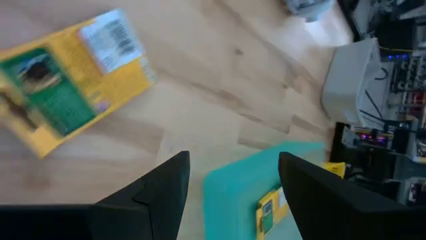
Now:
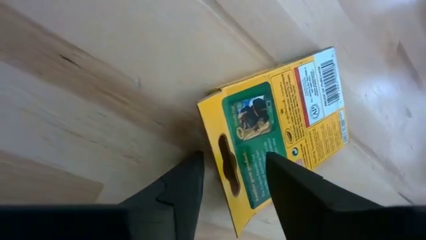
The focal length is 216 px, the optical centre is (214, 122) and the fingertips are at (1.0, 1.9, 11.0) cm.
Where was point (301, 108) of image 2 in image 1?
[91, 61]
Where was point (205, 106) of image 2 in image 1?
out of view
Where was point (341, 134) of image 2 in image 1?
[146, 77]
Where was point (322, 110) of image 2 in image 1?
[117, 60]
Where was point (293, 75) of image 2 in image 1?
[72, 37]
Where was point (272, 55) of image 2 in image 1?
[51, 16]
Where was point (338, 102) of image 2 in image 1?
[135, 52]
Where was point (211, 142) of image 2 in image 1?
out of view
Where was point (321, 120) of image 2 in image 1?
[118, 68]
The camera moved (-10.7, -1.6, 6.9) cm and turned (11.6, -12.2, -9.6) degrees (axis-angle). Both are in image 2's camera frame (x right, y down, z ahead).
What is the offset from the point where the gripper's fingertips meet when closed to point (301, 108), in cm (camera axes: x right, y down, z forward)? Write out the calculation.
Match in image 1: (91, 61)
Lens distortion: small
With the camera's turn undone = (91, 61) rotated by (-11.6, 12.2, 9.6) degrees = (156, 96)
Disparity in x = 156 - 301 = -145 px
Pixels from centre = 156 - 214 = -58 px
Depth = (focal length * move right - pixels from centre * move ahead) / disparity = (216 * (-10.7) - (-58) * 6.9) / (-145) = (-2311.2 - (-400.2)) / (-145) = -1911 / (-145) = 13.2 cm
Right of the camera = (x - centre x) * depth / focal length = (301 - 214) * 13.2 / 216 = 5.3 cm
Down from the camera = (y - centre y) * depth / focal length = (108 - 122) * 13.2 / 216 = -0.9 cm
Offset = (right, down, depth) - fingertips = (5.3, -0.9, 13.2) - (1.0, 1.9, 11.0) = (4.3, -2.8, 2.2) cm
Is that point where the fingertips would close? no
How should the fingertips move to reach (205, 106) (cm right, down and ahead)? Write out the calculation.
Match in image 1: out of view, so can't triangulate
Depth ≈ 9.4 cm
Right of the camera = (x - centre x) * depth / focal length = (205 - 214) * 9.4 / 216 = -0.4 cm
Down from the camera = (y - centre y) * depth / focal length = (106 - 122) * 9.4 / 216 = -0.7 cm
Offset = (right, down, depth) - fingertips = (-0.4, -0.7, 9.4) - (1.0, 1.9, 11.0) = (-1.4, -2.6, -1.6) cm
Is that point where the fingertips would close? no
